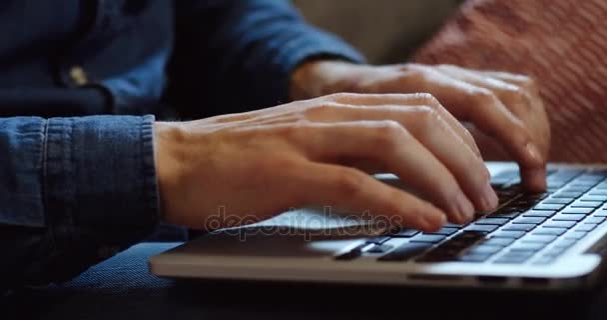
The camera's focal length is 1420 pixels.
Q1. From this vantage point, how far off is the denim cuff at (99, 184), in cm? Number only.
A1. 75.3

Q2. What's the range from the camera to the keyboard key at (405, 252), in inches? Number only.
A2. 28.4

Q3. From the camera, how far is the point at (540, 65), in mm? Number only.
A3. 1099

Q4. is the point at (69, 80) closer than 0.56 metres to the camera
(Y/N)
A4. N

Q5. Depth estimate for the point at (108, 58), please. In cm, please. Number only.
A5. 107.1

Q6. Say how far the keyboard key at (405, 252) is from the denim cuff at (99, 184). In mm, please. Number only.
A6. 167

